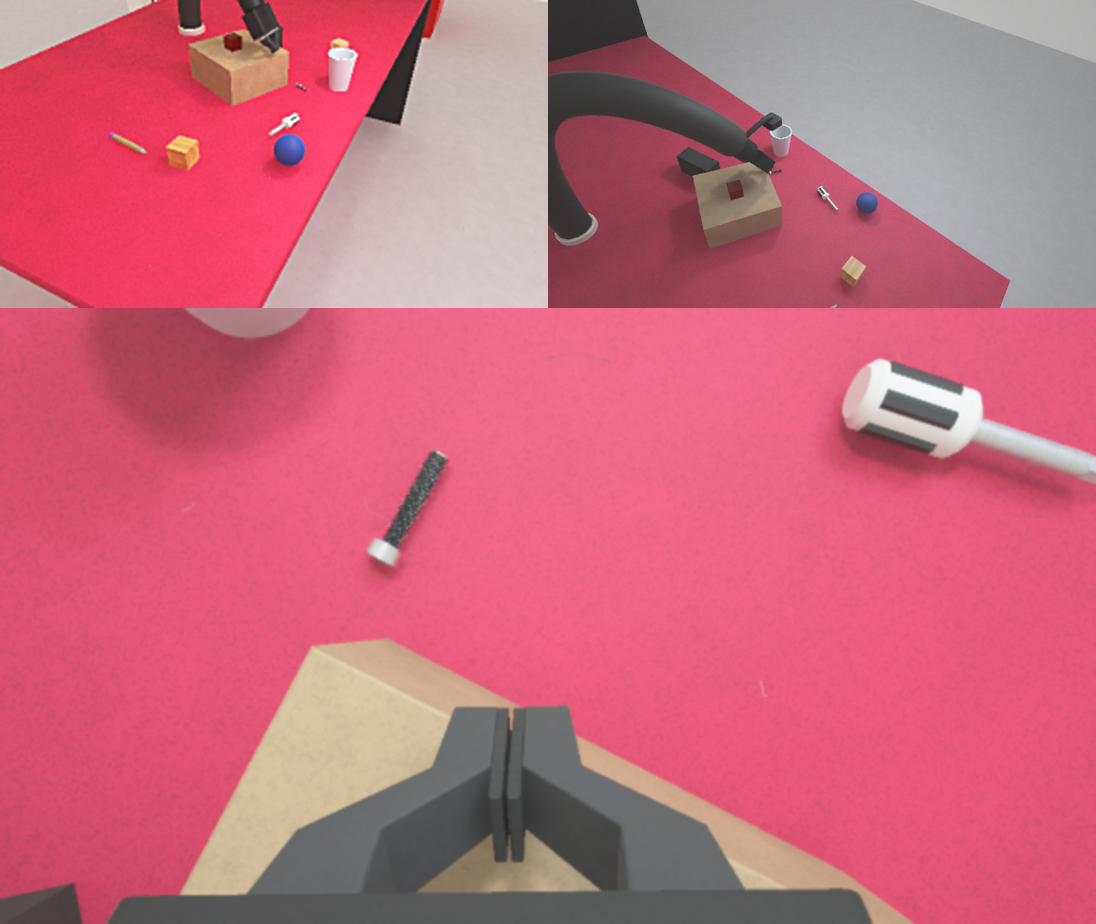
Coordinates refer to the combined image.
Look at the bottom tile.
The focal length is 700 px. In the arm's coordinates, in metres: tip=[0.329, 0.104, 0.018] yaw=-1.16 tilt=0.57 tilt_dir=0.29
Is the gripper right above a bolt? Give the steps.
Bolt: at (408, 510)
Spot straight below the gripper: (511, 689)
Error right in the image ~ -0.035 m
Error up in the image ~ 0.063 m
Image right, in the arm's axes = (cos(yaw), sin(yaw)) = (cos(-1.16), sin(-1.16)) = (0.399, -0.917)
Image up, in the arm's axes = (-sin(yaw), cos(yaw)) = (0.917, 0.399)
Move = error right * image right + error up * image up = -0.035 * (0.399, -0.917) + 0.063 * (0.917, 0.399) = (0.044, 0.057) m
Target = tip + move = (0.329, 0.104) + (0.044, 0.057) = (0.373, 0.161) m
Distance to move = sqrt(0.044**2 + 0.057**2) = 0.072 m
Lined up (within 0.02 m)? 0.072 >= 0.02, so no
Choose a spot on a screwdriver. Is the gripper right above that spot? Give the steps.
Screwdriver: at (946, 419)
Spot straight below the gripper: (511, 689)
Error right in the image ~ 0.148 m
Error up in the image ~ 0.089 m
Image right, in the arm's axes = (cos(yaw), sin(yaw)) = (cos(-1.16), sin(-1.16)) = (0.399, -0.917)
Image up, in the arm's axes = (-sin(yaw), cos(yaw)) = (0.917, 0.399)
Move = error right * image right + error up * image up = 0.148 * (0.399, -0.917) + 0.089 * (0.917, 0.399) = (0.141, -0.100) m
Target = tip + move = (0.329, 0.104) + (0.141, -0.100) = (0.470, 0.004) m
Distance to move = sqrt(0.141**2 + (-0.100)**2) = 0.173 m
Lined up (within 0.02 m)? 0.173 >= 0.02, so no
